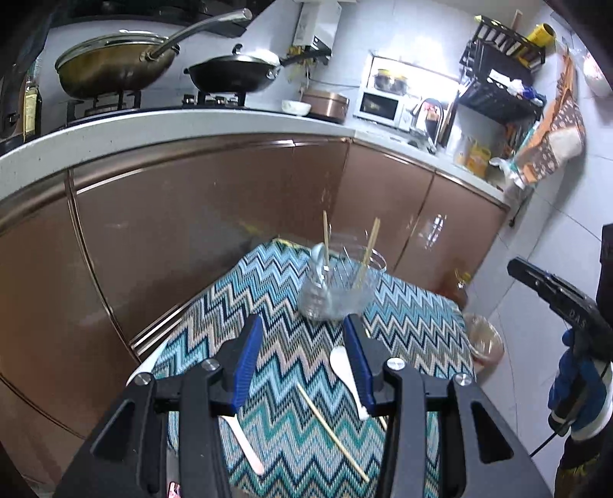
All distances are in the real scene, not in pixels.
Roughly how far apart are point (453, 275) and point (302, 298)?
103.4 centimetres

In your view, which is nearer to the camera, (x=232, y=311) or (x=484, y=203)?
(x=232, y=311)

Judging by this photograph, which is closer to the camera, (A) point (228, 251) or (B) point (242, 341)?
(B) point (242, 341)

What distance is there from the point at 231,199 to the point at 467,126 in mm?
1641

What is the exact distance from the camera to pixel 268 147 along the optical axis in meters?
0.511

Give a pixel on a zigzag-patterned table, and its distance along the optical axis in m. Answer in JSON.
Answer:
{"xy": [414, 318], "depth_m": 0.505}

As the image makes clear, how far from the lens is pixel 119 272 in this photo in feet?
0.929

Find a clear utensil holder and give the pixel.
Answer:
(337, 284)

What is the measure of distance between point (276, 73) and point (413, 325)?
0.831 meters

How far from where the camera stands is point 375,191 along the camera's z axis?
1.153 m

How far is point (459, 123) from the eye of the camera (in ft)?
3.803

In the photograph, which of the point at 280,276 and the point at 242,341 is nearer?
the point at 242,341

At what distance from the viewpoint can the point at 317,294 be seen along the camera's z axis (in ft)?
1.349

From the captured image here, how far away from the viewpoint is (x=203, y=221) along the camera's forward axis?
428 mm

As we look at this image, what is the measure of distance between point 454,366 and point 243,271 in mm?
521

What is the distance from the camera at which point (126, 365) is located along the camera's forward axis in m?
0.337

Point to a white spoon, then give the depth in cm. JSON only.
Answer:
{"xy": [343, 368], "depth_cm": 36.1}

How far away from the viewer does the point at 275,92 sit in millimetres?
1204

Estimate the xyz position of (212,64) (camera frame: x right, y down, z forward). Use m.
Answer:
(-0.270, -0.574, 0.483)

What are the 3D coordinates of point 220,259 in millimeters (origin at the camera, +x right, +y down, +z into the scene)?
(-198, 3, 540)

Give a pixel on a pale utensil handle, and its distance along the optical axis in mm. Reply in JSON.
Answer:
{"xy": [245, 441], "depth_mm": 233}
